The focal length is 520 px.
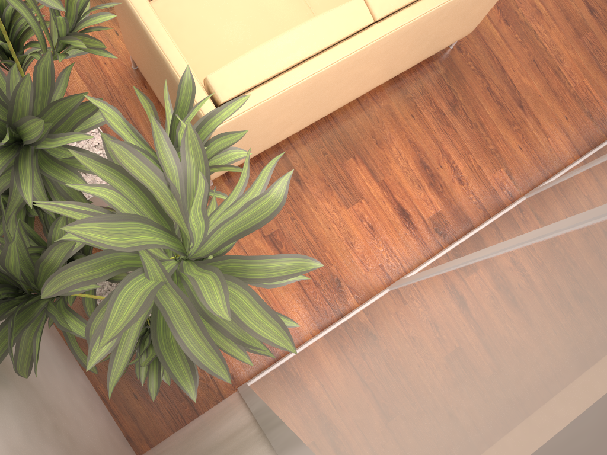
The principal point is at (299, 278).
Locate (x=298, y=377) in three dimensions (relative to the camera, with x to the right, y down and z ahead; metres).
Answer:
(0.00, 0.35, 1.87)

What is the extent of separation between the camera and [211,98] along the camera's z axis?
2.25 m

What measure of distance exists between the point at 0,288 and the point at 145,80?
1.87m

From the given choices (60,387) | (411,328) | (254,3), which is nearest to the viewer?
(411,328)

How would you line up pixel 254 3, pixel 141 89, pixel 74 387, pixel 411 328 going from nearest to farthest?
pixel 411 328 < pixel 74 387 < pixel 254 3 < pixel 141 89

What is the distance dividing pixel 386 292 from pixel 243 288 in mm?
1929

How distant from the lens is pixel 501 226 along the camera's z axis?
8.02 ft

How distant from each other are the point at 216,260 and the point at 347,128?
7.17ft

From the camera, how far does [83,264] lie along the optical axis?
1.17 metres

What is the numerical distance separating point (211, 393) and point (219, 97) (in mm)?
1490

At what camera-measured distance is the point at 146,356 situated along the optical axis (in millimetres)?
1612

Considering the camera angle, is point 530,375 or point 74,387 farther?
point 74,387

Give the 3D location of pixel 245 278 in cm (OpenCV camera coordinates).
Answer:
(-12, 0, 111)

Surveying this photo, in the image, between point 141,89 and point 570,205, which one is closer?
point 570,205

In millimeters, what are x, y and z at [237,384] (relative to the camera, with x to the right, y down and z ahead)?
(-329, 568, 2789)

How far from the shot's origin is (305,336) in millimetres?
2882

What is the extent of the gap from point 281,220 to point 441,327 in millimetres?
1826

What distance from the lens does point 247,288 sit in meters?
0.98

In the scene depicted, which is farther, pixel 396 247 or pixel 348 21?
pixel 396 247

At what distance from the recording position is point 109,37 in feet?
9.61

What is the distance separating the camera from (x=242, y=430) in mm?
1600

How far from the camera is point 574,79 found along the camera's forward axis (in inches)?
134

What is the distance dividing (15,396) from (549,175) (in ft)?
10.2
